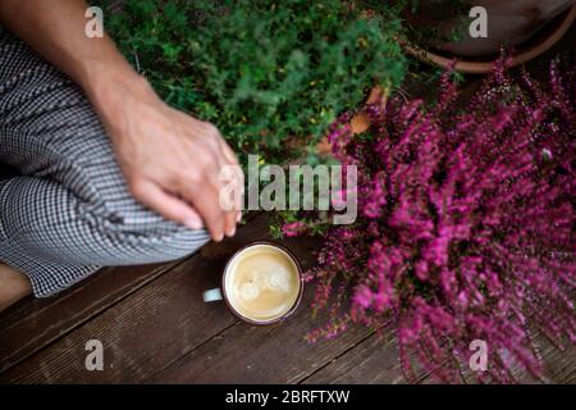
[request] For this image, is the camera closer to point column 419, row 244 or not, when compared with the cup of coffee? True or false?
[reply] True
[request] Could you check which is nearer to the camera, point column 114, row 317 or point column 374, row 282? Answer in a sentence.
[reply] The nearer to the camera, of point column 114, row 317 and point column 374, row 282, is point column 374, row 282.
[request] How far does the camera sit from point column 140, row 215? A rough figure will do. Answer in a sentence.
[reply] Relative to the camera, point column 140, row 215 sits at a depth of 70 cm.
[request] how far the cup of coffee @ column 260, row 283 from point column 114, row 317
A rough figure will do. Answer in a sentence.
[reply] Measured in 3D, the distance from the cup of coffee @ column 260, row 283 to point column 114, row 317 is 18 cm.
